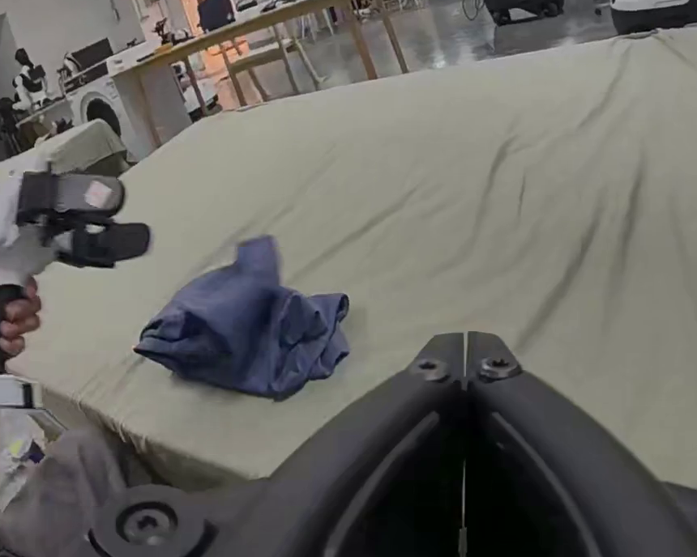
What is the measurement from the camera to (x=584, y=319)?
36.9cm

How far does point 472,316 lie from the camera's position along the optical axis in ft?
1.405

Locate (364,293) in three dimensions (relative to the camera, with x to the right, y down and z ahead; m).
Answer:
(0.017, 0.017, 0.515)

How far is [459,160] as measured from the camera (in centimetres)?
68.3

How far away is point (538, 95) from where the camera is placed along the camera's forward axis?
0.789m

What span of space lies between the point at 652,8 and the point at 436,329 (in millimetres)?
2408

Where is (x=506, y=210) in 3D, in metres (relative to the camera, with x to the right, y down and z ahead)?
(0.192, -0.079, 0.534)

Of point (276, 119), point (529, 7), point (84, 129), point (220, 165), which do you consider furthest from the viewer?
point (529, 7)

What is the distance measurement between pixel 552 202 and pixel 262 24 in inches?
81.86

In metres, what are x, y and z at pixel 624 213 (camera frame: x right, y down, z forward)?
(0.302, -0.060, 0.442)

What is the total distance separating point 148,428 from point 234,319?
6.51 inches

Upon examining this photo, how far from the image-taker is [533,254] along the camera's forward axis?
45.6cm

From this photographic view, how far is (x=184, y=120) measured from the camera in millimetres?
3115

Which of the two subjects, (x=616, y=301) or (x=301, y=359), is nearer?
(x=616, y=301)

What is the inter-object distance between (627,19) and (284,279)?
2434 millimetres

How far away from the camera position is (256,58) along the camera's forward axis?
3185 mm

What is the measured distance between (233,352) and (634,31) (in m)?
2.584

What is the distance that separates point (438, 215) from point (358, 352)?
0.228 m

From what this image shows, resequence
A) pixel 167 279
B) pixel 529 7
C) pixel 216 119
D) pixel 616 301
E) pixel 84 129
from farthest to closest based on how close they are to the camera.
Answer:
pixel 529 7 → pixel 84 129 → pixel 216 119 → pixel 167 279 → pixel 616 301

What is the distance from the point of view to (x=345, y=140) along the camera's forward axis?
36.70 inches

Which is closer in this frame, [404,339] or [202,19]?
[404,339]

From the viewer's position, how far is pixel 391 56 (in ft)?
12.380

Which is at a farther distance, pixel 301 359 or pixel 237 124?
pixel 237 124
